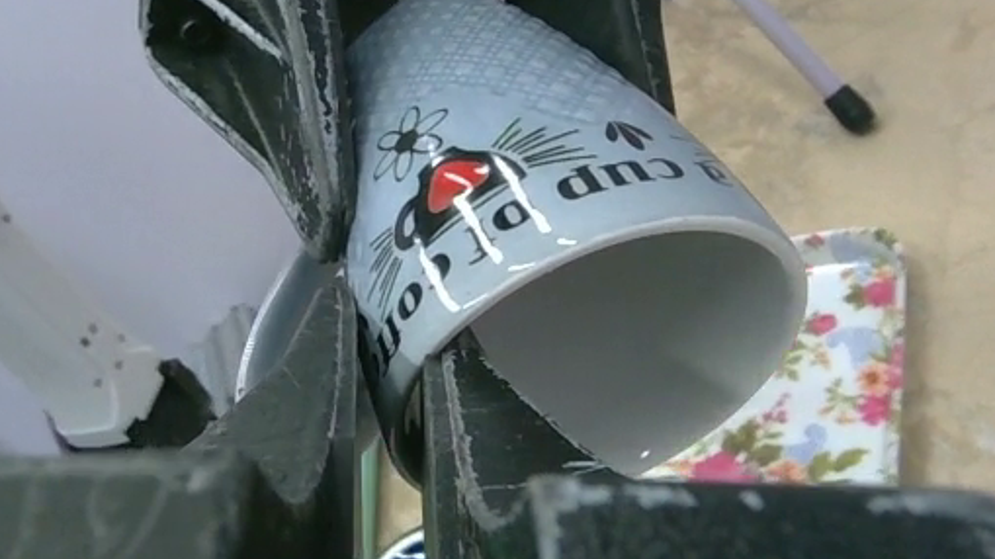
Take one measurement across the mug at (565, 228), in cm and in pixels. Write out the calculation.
Physical size: about 6.2 cm
Edge pixels: (349, 234), (775, 223)
Size in the image = sqrt((775 - 349)^2 + (234 - 223)^2) = 426 px
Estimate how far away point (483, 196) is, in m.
0.115
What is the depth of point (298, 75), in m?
0.144
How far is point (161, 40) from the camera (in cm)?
18.7
